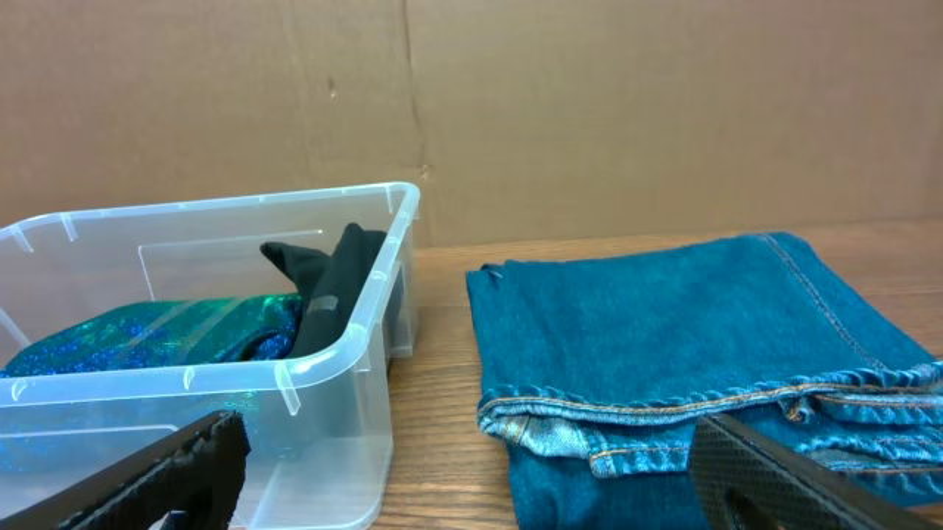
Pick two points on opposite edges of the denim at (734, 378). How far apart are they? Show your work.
Real span ≈ 26.1 cm
Endpoints: (479, 407), (932, 357)
Span in pixels = √((932 - 479)² + (407 - 357)²) = 456 px
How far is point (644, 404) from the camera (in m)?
0.273
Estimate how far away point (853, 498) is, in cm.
6.1
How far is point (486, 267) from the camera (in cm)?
43.6
